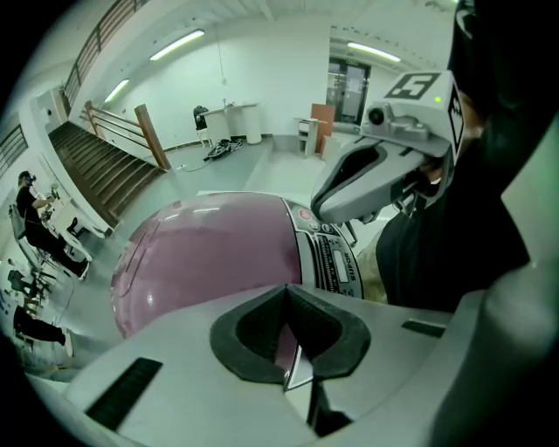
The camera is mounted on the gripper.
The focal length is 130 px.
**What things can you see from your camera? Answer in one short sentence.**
I can see a shiny rounded appliance, gripper jaws, another hand-held gripper, a staircase, desks and some people.

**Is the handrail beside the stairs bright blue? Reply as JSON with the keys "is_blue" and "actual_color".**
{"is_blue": false, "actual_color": "brown"}

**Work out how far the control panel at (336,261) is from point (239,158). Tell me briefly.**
The distance of the control panel at (336,261) from point (239,158) is about 7.3 feet.

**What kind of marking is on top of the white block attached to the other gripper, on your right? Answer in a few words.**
A black-and-white square fiducial marker

